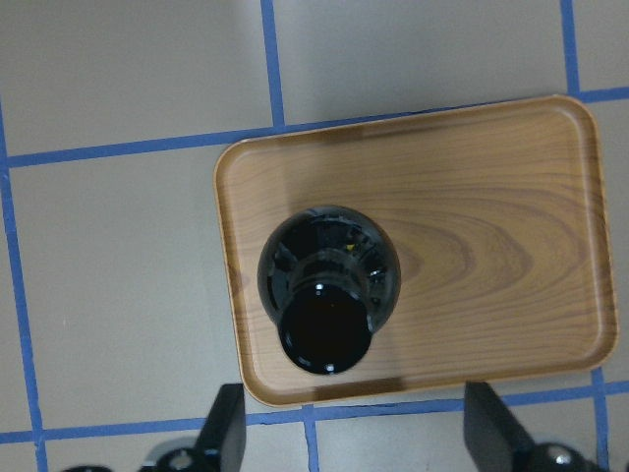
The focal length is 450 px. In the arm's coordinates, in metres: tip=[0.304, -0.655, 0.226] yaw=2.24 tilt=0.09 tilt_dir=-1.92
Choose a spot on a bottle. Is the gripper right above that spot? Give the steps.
Bottle: pixel (328, 267)
Where the gripper would land: (344, 297)
Error right in the picture ~ -0.009 m
Error up in the picture ~ 0.044 m
Picture right, in the arm's axes = (cos(yaw), sin(yaw)) = (cos(2.24), sin(2.24)) = (-0.620, 0.784)
Picture up, in the arm's axes = (-sin(yaw), cos(yaw)) = (-0.784, -0.620)
Move = error right * picture right + error up * picture up = -0.009 * (-0.620, 0.784) + 0.044 * (-0.784, -0.620) = (-0.029, -0.034) m
New position = tip + move = (0.304, -0.655) + (-0.029, -0.034) = (0.275, -0.689) m
Length of the move = sqrt((-0.029)**2 + (-0.034)**2) = 0.045 m
Lined up (within 0.02 m)? 0.045 >= 0.02, so no
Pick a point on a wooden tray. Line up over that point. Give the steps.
Wooden tray: pixel (484, 194)
Where the gripper would land: (344, 297)
Error right in the picture ~ 0.114 m
Error up in the picture ~ 0.086 m
Picture right, in the arm's axes = (cos(yaw), sin(yaw)) = (cos(2.24), sin(2.24)) = (-0.620, 0.784)
Picture up, in the arm's axes = (-sin(yaw), cos(yaw)) = (-0.784, -0.620)
Move = error right * picture right + error up * picture up = 0.114 * (-0.620, 0.784) + 0.086 * (-0.784, -0.620) = (-0.138, 0.036) m
New position = tip + move = (0.304, -0.655) + (-0.138, 0.036) = (0.166, -0.619) m
Length of the move = sqrt((-0.138)**2 + 0.036**2) = 0.143 m
Lined up before the move (within 0.02 m)? 0.143 >= 0.02, so no
